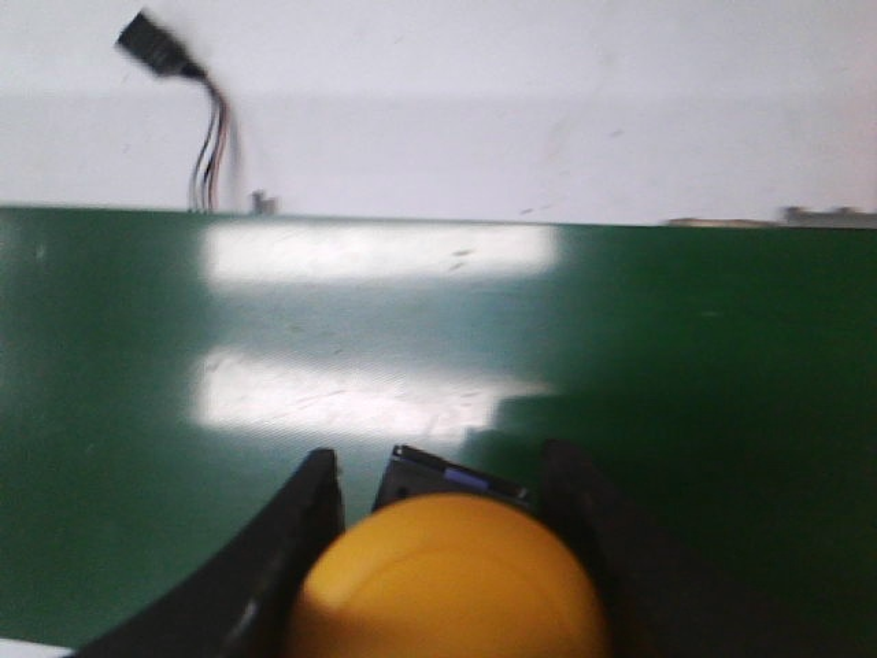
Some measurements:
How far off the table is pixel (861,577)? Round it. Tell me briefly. Pixel (861,577) is 6 centimetres above the table.
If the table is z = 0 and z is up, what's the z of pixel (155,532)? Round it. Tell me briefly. Measured up from the table, pixel (155,532) is at 6 centimetres.
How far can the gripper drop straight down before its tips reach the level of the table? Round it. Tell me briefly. The tool tip's height over the table is 16 centimetres.
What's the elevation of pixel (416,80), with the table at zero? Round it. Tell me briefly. Pixel (416,80) is 0 centimetres above the table.
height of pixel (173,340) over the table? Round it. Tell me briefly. Relative to the table, the height of pixel (173,340) is 7 centimetres.
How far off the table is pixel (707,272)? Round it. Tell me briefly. Measured up from the table, pixel (707,272) is at 7 centimetres.
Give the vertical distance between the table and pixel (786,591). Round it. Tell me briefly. Relative to the table, the height of pixel (786,591) is 6 centimetres.
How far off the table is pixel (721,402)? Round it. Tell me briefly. Pixel (721,402) is 6 centimetres above the table.
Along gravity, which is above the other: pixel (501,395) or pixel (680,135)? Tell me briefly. Of pixel (501,395) and pixel (680,135), pixel (501,395) is higher.
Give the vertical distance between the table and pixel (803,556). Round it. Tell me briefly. Relative to the table, the height of pixel (803,556) is 6 centimetres.
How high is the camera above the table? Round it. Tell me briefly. The lens's height over the table is 28 centimetres.
